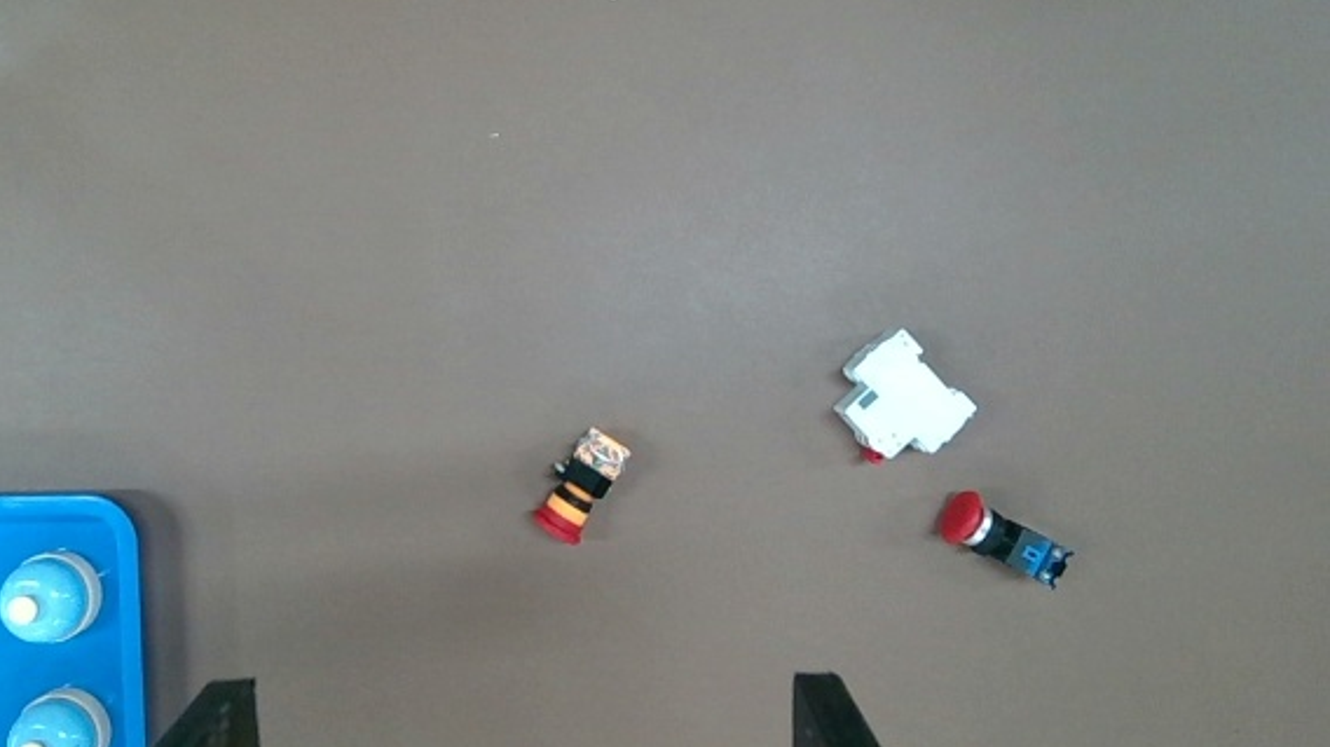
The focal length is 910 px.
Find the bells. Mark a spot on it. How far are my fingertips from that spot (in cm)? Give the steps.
Where the fingertips would meet: pixel (526, 691), depth ≈ 16.4 cm
Bells: pixel (48, 600), depth ≈ 61.9 cm
Forward = object depth - fingertip depth = 61.9 - 16.4 = 45.5 cm
Right of the fingertips ≈ -36.0 cm
Down from the fingertips ≈ 10.5 cm
Straight-line distance = √(forward² + right² + down²) = √(45.5² + (-36.0)² + 10.5²) = 59.0 cm
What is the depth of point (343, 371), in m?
0.65
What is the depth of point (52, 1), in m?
0.66
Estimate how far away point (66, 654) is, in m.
0.66
